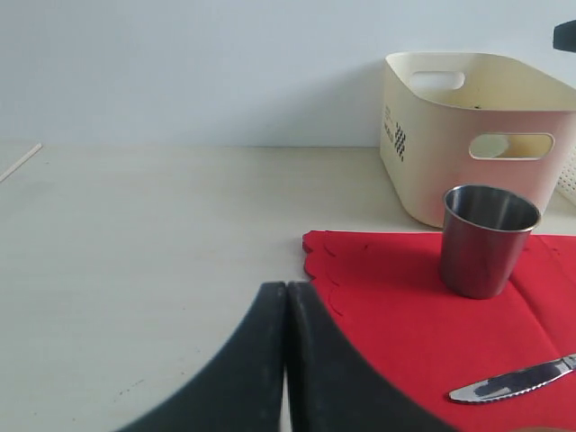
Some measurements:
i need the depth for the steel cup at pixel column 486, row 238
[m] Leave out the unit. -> 0.345
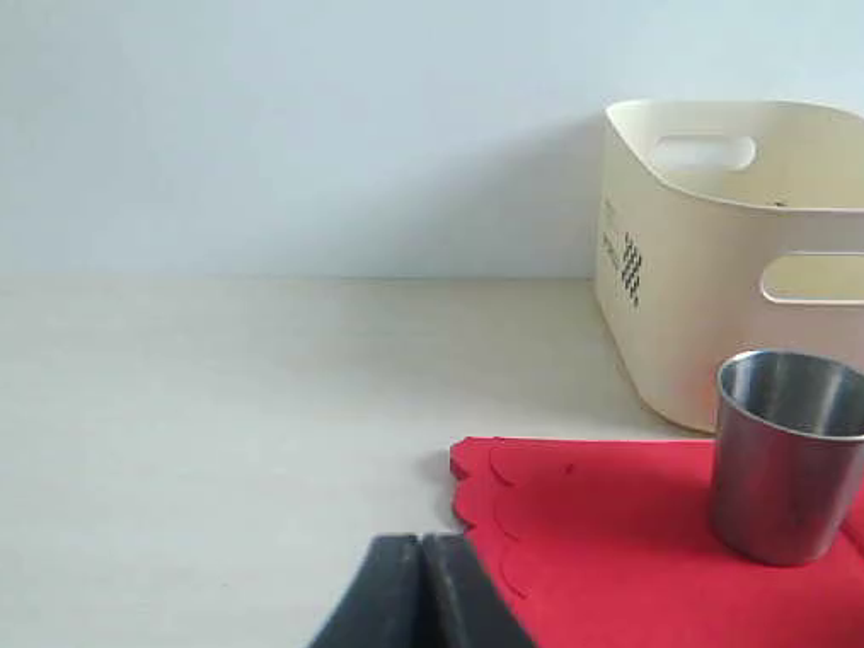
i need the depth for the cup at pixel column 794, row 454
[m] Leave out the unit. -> 0.359
